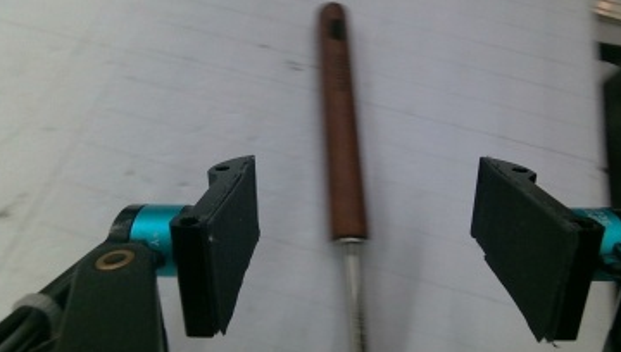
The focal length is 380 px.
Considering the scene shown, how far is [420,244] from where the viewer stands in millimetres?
160

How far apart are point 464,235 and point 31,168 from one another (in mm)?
197

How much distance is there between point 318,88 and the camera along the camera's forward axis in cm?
19.1

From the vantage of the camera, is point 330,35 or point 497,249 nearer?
point 497,249

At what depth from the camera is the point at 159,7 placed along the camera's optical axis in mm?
214

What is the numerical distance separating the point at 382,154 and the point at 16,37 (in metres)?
0.204

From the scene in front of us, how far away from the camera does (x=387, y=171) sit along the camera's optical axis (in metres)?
0.173

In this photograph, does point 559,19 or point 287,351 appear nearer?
point 287,351

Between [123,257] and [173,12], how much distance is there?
18.6 cm

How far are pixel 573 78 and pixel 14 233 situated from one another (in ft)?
0.920

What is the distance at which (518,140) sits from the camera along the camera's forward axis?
179 mm

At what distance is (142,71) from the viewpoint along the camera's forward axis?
19.7cm

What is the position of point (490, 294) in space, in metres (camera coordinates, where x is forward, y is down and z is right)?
(0.152, 0.049, 0.074)

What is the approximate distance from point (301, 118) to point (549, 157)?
12.3 cm

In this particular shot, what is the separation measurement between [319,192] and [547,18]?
0.175 m

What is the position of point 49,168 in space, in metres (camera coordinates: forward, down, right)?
(0.176, -0.004, -0.119)

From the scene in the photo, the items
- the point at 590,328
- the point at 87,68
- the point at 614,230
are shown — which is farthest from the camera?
the point at 87,68

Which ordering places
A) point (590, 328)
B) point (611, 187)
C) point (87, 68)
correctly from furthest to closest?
1. point (87, 68)
2. point (611, 187)
3. point (590, 328)

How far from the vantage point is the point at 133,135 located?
7.16 inches

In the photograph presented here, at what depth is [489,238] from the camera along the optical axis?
0.304ft

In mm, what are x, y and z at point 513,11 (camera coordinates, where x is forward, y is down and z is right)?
(213, -98, 121)

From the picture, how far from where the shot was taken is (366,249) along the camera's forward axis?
0.524 ft

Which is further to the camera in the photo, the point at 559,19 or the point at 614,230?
the point at 559,19
